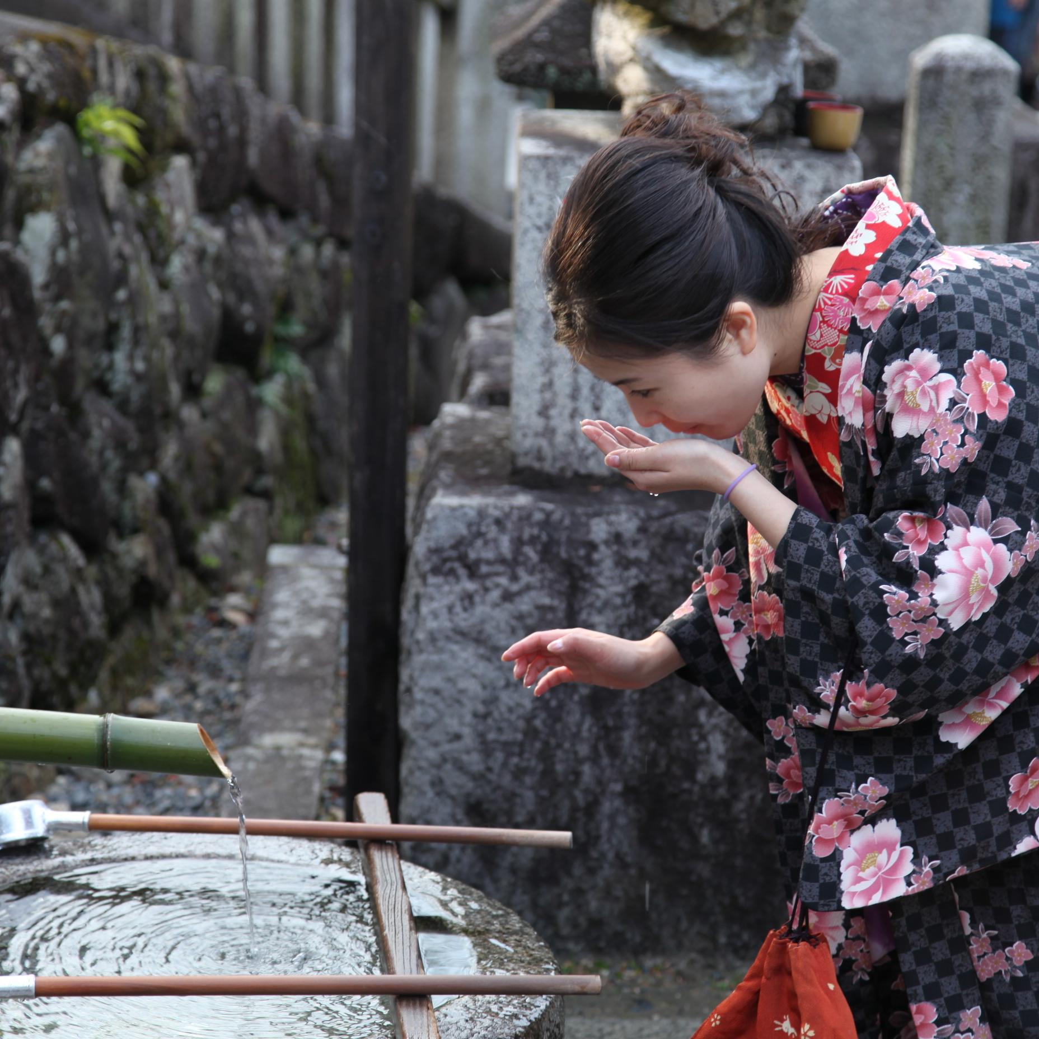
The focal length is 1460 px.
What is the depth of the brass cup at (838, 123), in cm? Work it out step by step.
Endpoints: (807, 123), (861, 123)
Real size ≈ 11.3 cm
Size in the image = 861 − 807 = 54 px
Distance = focal length × real size ÷ size in the image = 1460 × 11.3 ÷ 54 = 305.5 cm
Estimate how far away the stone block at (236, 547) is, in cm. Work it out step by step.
Endpoints: (240, 497), (240, 588)
Real size ≈ 34.7 cm
Size in the image = 588 − 497 = 91 px
Distance = focal length × real size ÷ size in the image = 1460 × 34.7 ÷ 91 = 556.7 cm
